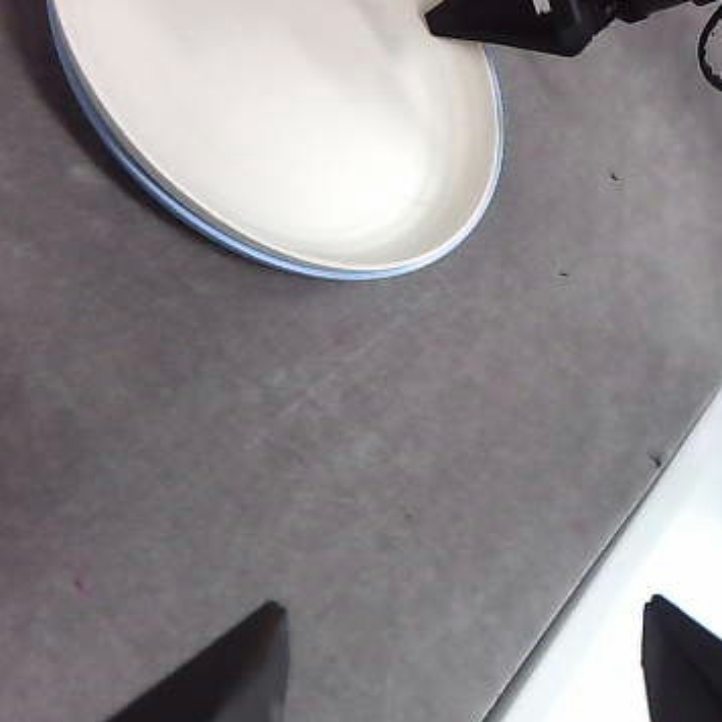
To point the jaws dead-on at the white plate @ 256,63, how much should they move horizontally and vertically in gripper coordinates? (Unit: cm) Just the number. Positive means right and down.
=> -9.0, -6.9
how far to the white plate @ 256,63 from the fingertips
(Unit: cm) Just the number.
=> 33.1
